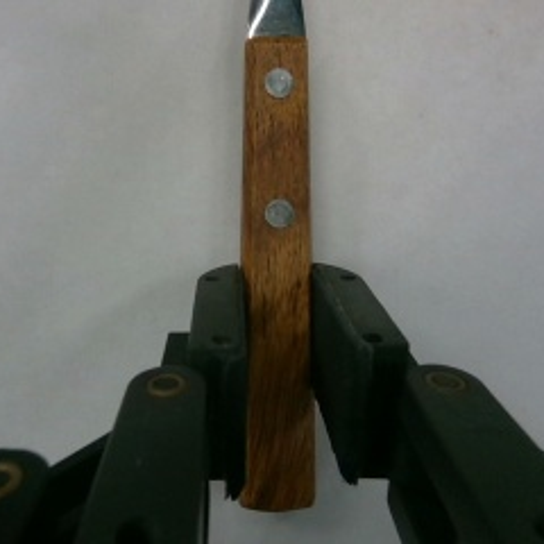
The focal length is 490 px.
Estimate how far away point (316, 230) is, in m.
0.112
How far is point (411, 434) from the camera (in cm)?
6.5
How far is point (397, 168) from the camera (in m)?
0.113
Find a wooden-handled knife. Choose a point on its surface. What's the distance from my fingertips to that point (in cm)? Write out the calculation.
Where the fingertips would meet: at (277, 305), depth ~ 11.4 cm
Wooden-handled knife: at (277, 245), depth ~ 8.7 cm
Ahead = object depth - fingertip depth = 8.7 - 11.4 = -2.7 cm
Right of the fingertips ~ -0.2 cm
Down from the fingertips ~ -1.2 cm
Distance = sqrt(ahead**2 + right**2 + down**2) = sqrt((-2.7)**2 + (-0.2)**2 + (-1.2)**2) = 3.0 cm
